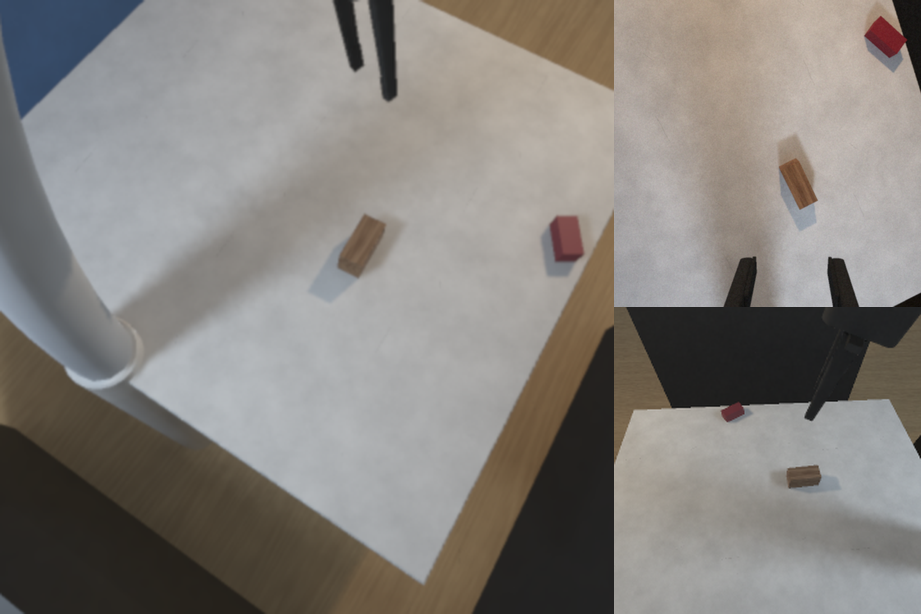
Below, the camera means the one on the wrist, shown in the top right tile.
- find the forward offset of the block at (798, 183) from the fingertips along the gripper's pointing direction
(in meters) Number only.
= 0.22
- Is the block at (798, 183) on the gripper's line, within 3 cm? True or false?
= false
